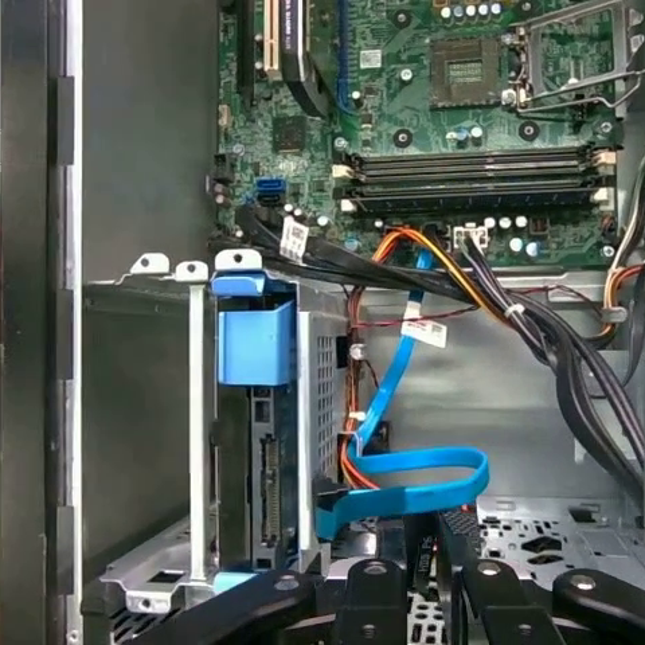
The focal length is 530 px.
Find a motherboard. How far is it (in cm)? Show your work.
Location: (454, 117)
Edges: (220, 116), (619, 137)
Apparent size = √((619 - 220)² + (137 - 116)²) = 400 px
Actual size ≈ 24.5 cm
Distance = focal length × actual size / apparent size = 530 × 24.5 / 400 = 32.5 cm
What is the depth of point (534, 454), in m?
0.329
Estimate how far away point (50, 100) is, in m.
0.186
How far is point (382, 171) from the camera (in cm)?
31.6
